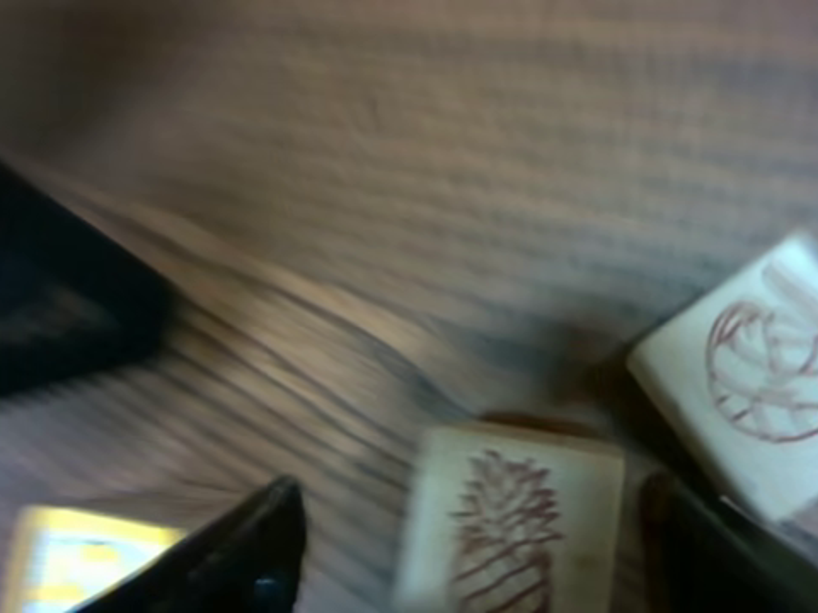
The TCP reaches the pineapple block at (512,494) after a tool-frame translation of 0.5 cm to the right, 1.2 cm up and 1.0 cm back.
